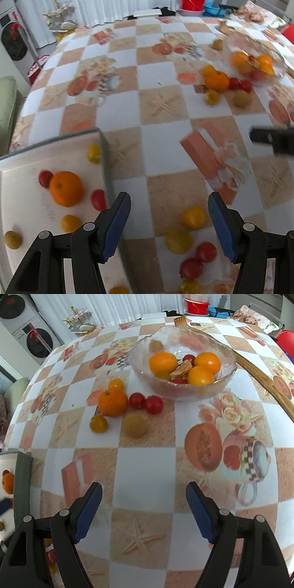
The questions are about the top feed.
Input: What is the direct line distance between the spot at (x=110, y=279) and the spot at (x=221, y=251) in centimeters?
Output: about 12.1 cm
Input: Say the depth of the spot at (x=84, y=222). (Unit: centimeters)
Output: about 15.5 cm
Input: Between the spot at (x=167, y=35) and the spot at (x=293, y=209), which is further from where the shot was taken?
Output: the spot at (x=167, y=35)
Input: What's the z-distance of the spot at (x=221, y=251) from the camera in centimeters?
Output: about 12.9 cm
